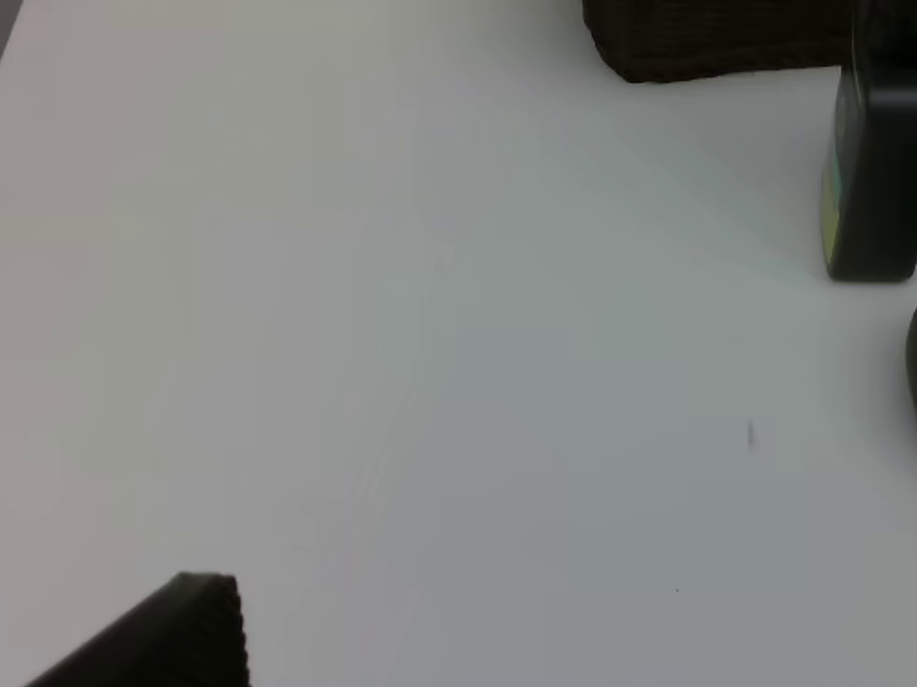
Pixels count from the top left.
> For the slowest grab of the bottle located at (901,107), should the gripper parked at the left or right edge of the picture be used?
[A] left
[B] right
A
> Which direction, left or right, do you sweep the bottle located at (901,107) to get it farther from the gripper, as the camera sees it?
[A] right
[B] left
A
